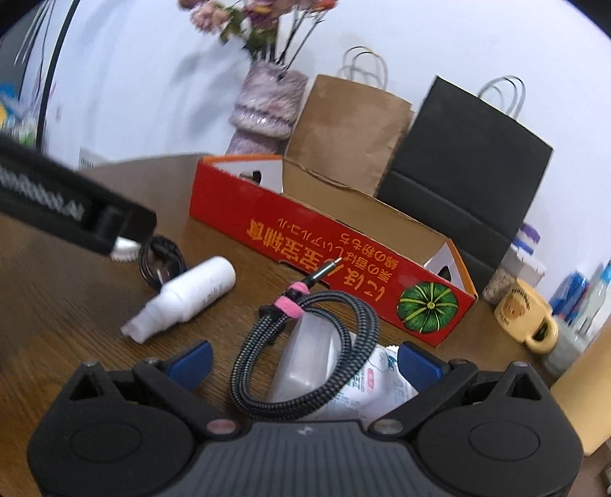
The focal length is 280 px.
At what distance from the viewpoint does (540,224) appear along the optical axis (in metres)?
0.47

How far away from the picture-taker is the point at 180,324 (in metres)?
0.18

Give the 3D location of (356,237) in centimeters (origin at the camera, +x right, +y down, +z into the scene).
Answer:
(4.7, -3.6, 25.9)

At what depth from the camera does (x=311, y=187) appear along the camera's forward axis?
0.49 m

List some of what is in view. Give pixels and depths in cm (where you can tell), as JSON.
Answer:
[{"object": "clear plastic container", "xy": [307, 357]}, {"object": "white spray bottle", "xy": [187, 294], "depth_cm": 17.6}, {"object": "tall cream flask", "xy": [584, 390]}]

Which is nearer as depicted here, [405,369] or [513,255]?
[405,369]

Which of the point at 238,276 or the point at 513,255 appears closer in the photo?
the point at 238,276

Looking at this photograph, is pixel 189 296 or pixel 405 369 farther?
pixel 189 296

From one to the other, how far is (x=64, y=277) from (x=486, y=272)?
0.59 metres

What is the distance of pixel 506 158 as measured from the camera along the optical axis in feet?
1.20

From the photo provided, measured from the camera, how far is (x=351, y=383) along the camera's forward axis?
0.14 meters

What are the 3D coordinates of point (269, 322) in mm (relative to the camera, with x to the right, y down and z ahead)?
(-24, 29, 181)

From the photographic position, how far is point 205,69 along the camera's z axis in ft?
1.92

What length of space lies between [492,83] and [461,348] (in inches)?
21.08

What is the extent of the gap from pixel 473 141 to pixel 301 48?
433 mm

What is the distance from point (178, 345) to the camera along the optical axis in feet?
0.56

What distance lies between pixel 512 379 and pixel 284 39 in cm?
73.8

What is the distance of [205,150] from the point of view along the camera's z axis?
2.230 ft
